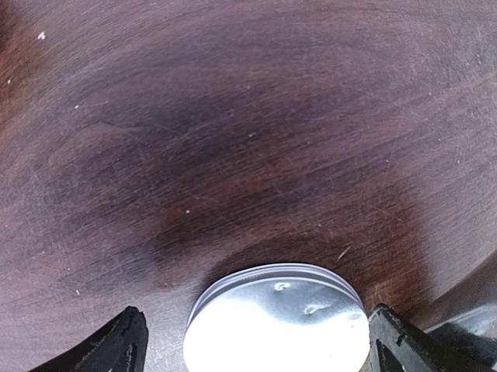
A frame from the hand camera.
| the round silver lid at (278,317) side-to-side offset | 0.3 in right |
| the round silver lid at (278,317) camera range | 3.5 in |
